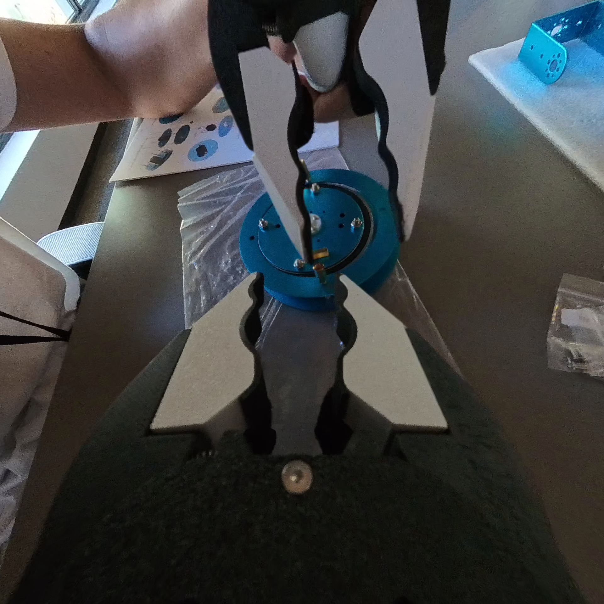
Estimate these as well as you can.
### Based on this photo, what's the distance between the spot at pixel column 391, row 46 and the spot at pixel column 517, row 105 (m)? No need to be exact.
Straight line: 0.21 metres.

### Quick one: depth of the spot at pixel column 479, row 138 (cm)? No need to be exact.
23 centimetres or so.

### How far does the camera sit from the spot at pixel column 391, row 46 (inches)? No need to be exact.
It's 4 inches away.

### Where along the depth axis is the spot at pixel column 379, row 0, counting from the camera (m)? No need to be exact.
0.10 metres or so.

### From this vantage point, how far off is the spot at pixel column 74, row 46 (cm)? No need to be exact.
Somewhere near 28 centimetres.

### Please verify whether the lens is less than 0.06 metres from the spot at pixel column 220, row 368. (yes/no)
No

